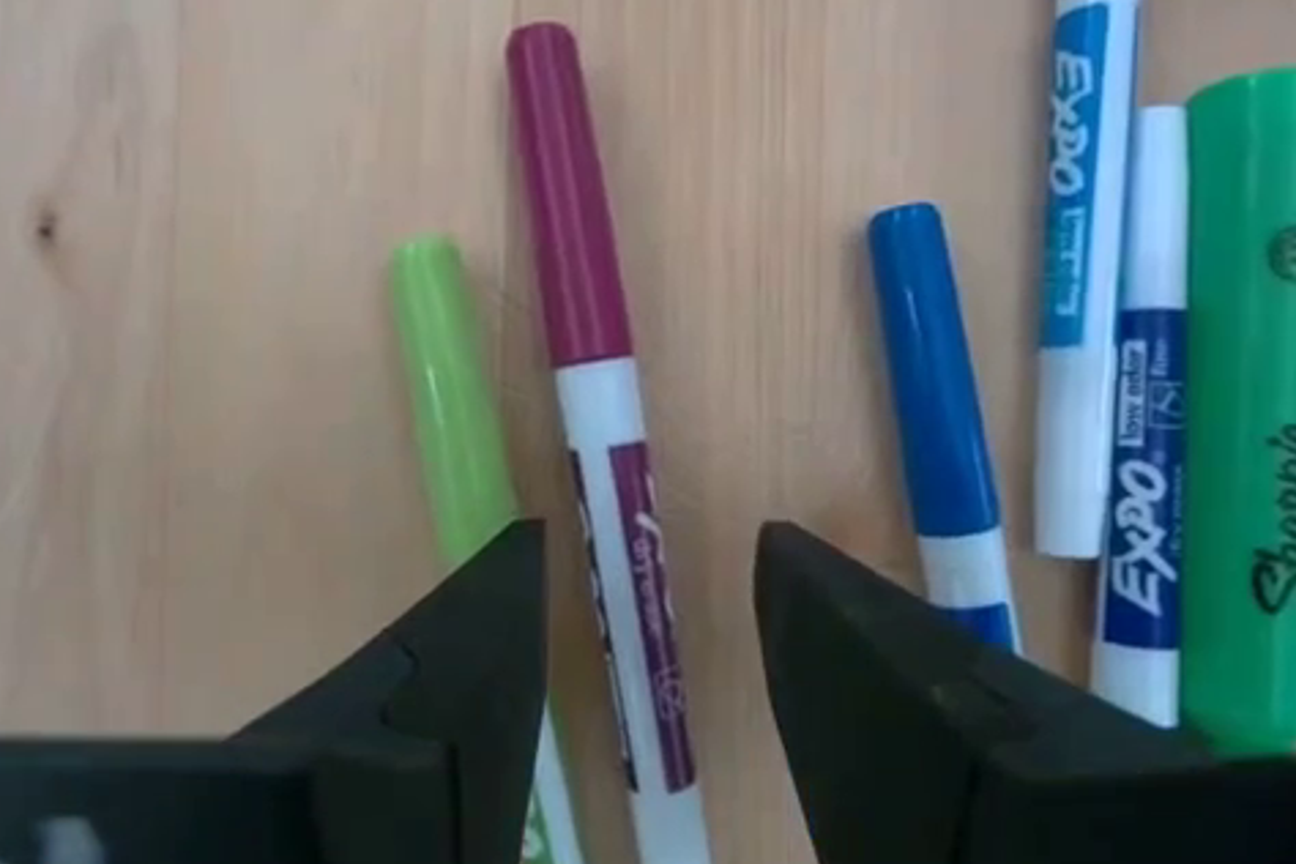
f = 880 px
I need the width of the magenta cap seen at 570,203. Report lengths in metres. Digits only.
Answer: 0.010
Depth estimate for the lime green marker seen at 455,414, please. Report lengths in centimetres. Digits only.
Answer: 11.7
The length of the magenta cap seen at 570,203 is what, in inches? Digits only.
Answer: 1.8
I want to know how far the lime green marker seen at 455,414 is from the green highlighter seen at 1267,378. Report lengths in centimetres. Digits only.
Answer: 11.3
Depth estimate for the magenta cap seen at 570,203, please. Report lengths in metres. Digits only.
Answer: 0.119
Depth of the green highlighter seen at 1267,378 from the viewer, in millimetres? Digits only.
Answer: 121
